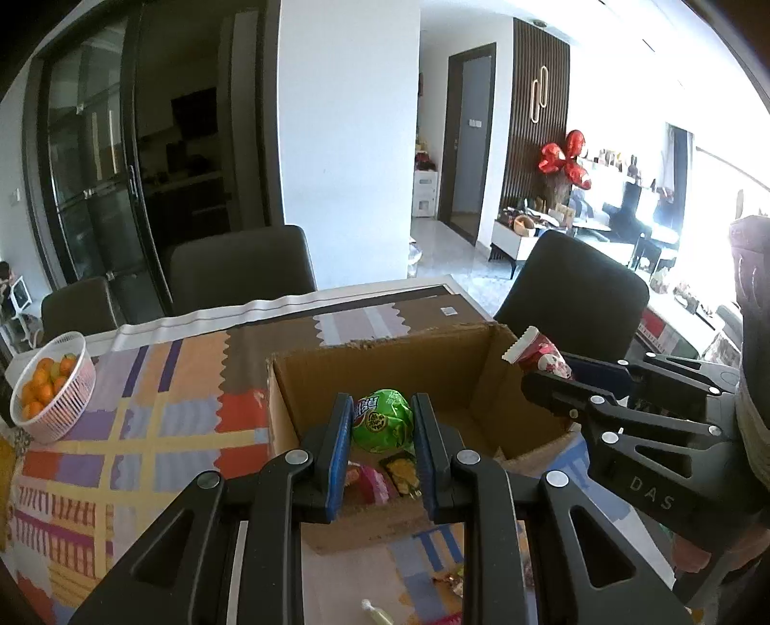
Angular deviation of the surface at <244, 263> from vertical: 28°
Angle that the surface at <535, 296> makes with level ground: 73°
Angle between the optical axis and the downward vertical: 55°
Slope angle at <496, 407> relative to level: 89°
